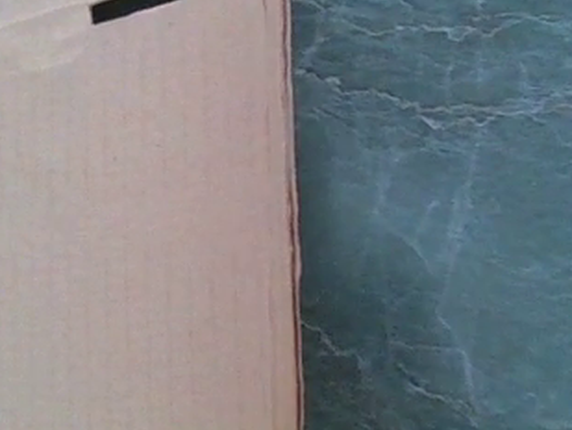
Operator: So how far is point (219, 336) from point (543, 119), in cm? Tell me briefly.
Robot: The actual distance between point (219, 336) and point (543, 119) is close to 7.9 centimetres.
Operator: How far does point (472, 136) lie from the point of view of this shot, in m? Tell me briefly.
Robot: Measured from the camera, point (472, 136) is 0.149 metres away.
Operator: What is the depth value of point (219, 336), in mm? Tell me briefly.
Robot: The distance from the camera to point (219, 336) is 143 millimetres.
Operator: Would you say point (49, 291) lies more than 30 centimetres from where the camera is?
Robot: no
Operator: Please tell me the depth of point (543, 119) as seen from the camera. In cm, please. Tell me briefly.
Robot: Looking through the camera, point (543, 119) is about 14.8 centimetres away.
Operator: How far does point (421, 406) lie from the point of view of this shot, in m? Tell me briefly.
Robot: The camera sees point (421, 406) at a depth of 0.142 metres.
